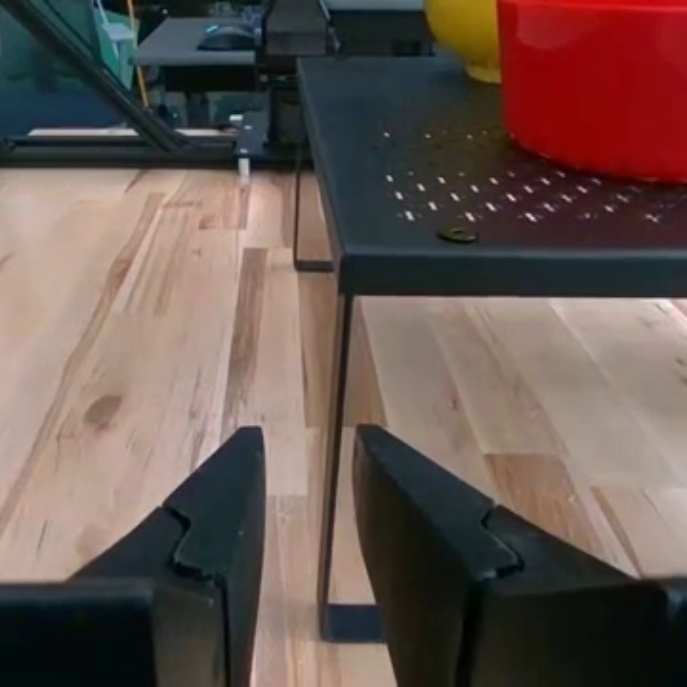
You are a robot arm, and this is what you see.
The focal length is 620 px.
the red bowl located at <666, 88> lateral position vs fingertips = 10.7 cm right
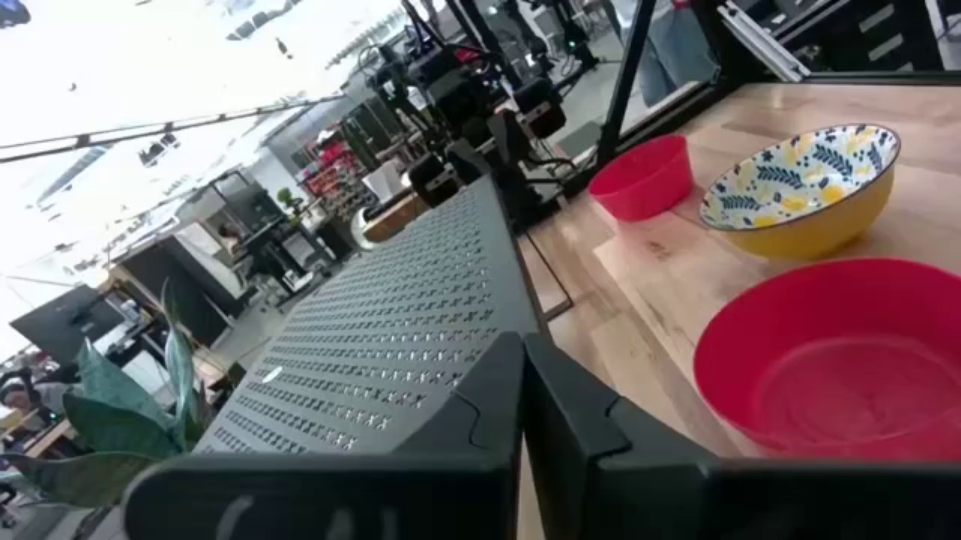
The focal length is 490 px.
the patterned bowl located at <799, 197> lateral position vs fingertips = 23.2 cm right
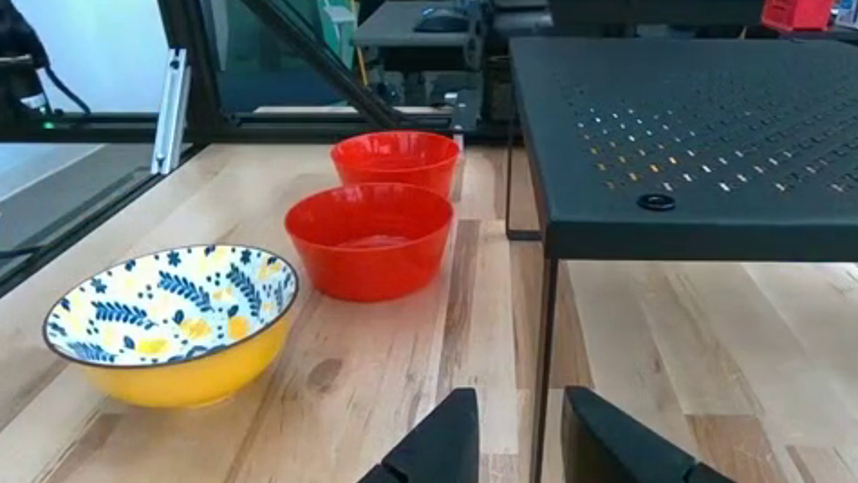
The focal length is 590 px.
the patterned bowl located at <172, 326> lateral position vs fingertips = 18.5 cm left
